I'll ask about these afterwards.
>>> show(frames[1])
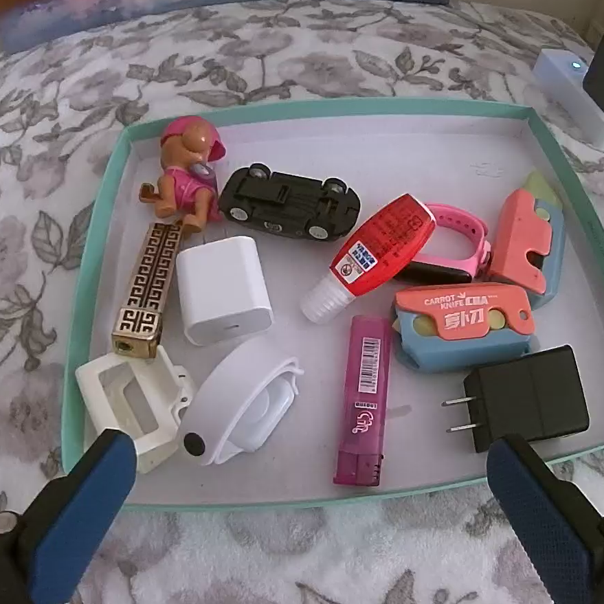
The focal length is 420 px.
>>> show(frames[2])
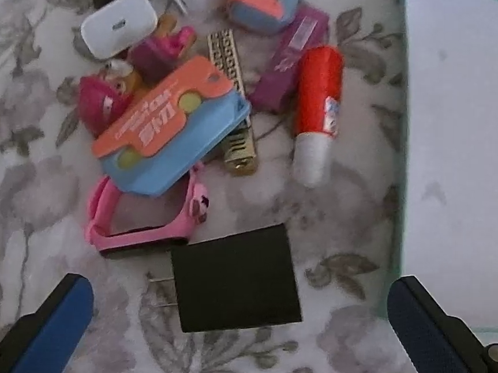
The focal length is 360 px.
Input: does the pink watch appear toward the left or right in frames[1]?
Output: right
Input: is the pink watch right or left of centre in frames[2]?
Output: left
